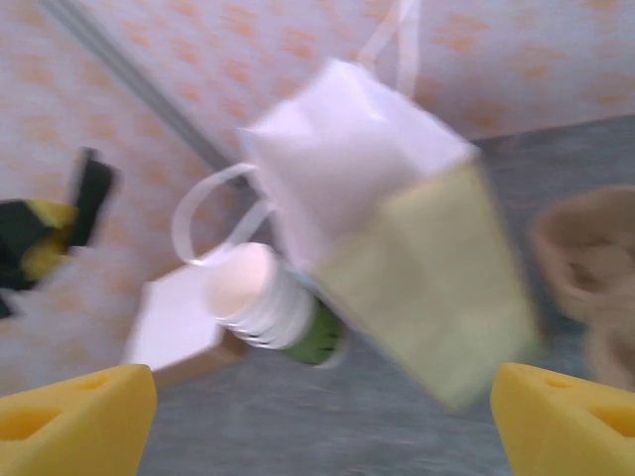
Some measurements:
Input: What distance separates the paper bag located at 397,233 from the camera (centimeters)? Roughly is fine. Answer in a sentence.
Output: The depth of the paper bag located at 397,233 is 21 cm.
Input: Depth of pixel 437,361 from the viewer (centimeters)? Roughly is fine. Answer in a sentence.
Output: In this image, the depth of pixel 437,361 is roughly 30 cm.
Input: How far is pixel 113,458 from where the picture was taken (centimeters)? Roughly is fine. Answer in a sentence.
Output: The depth of pixel 113,458 is 8 cm.
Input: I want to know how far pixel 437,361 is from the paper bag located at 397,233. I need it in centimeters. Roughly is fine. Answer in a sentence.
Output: The estimated distance from the paper bag located at 397,233 to pixel 437,361 is 14 cm.
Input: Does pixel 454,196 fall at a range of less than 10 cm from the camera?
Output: no
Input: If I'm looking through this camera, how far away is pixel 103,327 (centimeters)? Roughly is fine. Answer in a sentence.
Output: The depth of pixel 103,327 is 70 cm.
